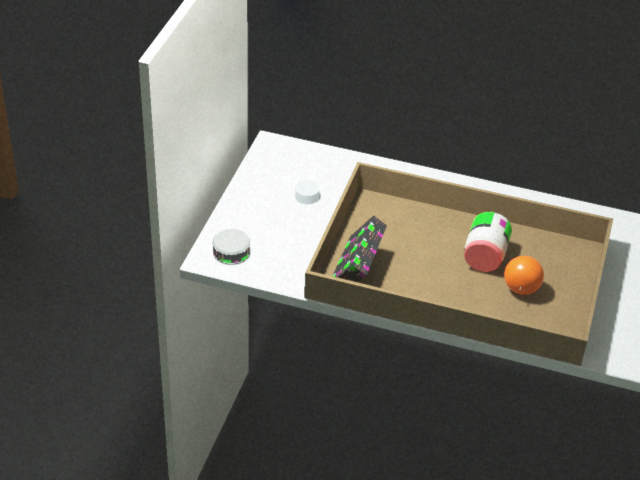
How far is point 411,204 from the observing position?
9.726ft

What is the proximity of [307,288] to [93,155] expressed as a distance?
2.03 metres

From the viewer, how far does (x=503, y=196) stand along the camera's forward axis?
9.470ft

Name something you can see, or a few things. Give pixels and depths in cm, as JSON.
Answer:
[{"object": "jar", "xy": [487, 241], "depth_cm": 274.9}, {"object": "can", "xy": [231, 246], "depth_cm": 278.7}]

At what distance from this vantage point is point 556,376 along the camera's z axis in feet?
12.55

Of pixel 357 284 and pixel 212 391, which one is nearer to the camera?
pixel 357 284

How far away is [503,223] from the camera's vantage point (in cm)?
280.0

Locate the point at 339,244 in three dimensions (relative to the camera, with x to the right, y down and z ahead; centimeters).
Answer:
(4.4, 1.0, 285.2)

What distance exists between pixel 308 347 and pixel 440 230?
108.4 cm

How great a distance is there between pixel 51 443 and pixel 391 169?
133.6cm

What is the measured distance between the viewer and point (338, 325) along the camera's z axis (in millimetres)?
3951

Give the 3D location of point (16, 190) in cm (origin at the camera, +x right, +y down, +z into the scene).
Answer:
(-104.3, -17.0, 434.9)

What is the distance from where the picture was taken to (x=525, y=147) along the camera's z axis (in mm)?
4660

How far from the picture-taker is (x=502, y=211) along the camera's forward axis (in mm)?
2915

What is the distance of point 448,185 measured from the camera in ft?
9.56

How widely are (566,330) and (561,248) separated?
25.9 cm

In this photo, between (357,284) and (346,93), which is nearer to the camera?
(357,284)

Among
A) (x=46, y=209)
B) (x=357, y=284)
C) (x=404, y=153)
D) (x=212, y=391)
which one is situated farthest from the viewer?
(x=404, y=153)
